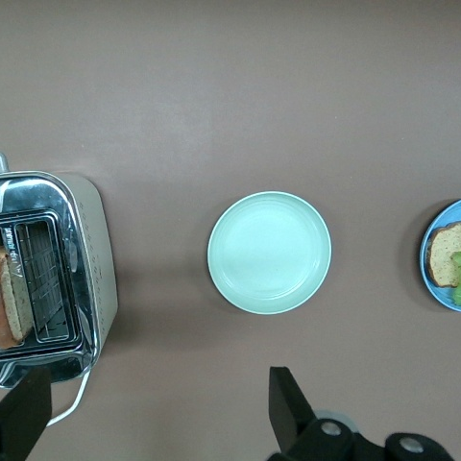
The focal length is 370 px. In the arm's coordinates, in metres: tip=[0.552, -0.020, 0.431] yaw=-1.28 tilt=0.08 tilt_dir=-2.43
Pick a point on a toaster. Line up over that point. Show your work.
Toaster: at (45, 218)
Spot straight below the gripper: (169, 229)
Offset right in the picture ≈ -0.134 m
Offset up in the picture ≈ 0.042 m
Picture right, in the arm's axes = (cos(yaw), sin(yaw)) = (cos(-1.28), sin(-1.28)) = (0.287, -0.958)
Picture up, in the arm's axes = (-sin(yaw), cos(yaw)) = (0.958, 0.287)
Move = offset right × picture right + offset up × picture up = -0.134 × (0.287, -0.958) + 0.042 × (0.958, 0.287) = (0.002, 0.140) m
Target = tip + move = (0.552, -0.020) + (0.002, 0.140) = (0.554, 0.120) m
Length of the move = √(0.002² + 0.140²) = 0.140 m
Already lined up (within 0.02 m)? 0.140 ≥ 0.02, so no
